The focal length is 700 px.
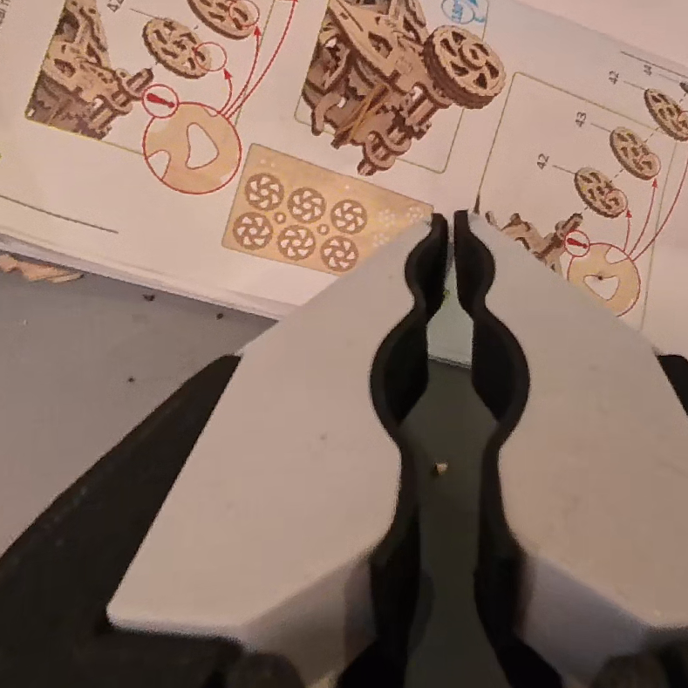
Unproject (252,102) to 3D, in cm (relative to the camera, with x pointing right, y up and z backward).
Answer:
(-1.8, 5.1, -15.0)

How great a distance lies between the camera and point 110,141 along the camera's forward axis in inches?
5.74

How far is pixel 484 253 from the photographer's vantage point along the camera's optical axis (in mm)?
116

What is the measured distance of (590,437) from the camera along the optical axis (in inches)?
3.14

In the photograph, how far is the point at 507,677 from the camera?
14.5 centimetres

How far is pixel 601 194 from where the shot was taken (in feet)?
0.517

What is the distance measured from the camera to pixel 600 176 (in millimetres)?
158

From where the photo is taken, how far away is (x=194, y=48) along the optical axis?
5.87 inches

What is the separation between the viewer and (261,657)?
6.4 cm

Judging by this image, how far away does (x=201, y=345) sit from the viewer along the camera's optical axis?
145mm
